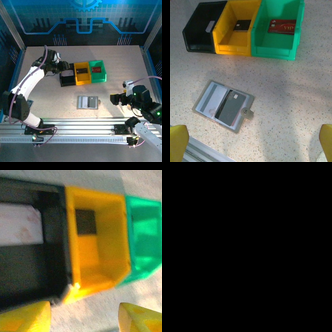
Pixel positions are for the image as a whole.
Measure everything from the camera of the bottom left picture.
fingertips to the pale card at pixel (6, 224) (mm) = 198
